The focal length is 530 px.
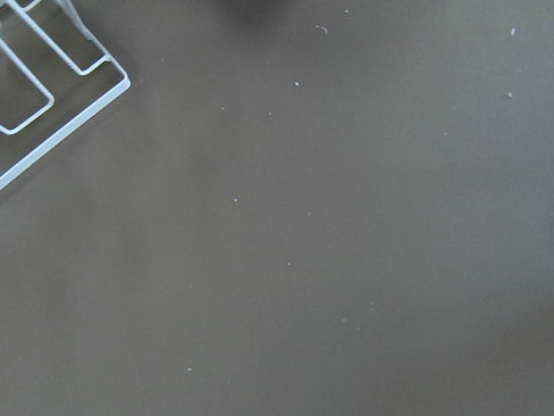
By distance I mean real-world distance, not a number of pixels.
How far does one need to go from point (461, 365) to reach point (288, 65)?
10.86 inches

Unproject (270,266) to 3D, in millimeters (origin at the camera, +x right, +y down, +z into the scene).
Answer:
(-5, 45, 410)

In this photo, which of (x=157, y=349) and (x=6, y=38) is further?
(x=6, y=38)

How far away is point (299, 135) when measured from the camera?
0.433 meters

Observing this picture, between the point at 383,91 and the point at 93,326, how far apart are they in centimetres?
29.8

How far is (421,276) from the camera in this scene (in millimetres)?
416

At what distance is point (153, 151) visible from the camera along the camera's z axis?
42.3 cm

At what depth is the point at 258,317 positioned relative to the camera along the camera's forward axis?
40.1 centimetres

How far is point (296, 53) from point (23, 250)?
0.271 meters

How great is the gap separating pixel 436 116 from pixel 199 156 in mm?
200

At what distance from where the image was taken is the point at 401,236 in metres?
0.421

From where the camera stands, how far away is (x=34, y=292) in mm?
394

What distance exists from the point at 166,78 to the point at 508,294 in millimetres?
324

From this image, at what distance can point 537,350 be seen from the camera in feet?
1.345

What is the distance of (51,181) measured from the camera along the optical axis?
412mm

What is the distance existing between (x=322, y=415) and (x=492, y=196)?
22.0 centimetres

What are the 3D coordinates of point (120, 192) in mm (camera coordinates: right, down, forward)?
(-123, -12, 414)

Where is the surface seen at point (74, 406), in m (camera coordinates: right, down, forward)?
(-0.148, 0.144, 0.380)

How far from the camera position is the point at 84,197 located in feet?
1.350

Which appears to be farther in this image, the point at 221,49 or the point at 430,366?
the point at 221,49

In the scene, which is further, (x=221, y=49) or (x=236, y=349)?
(x=221, y=49)
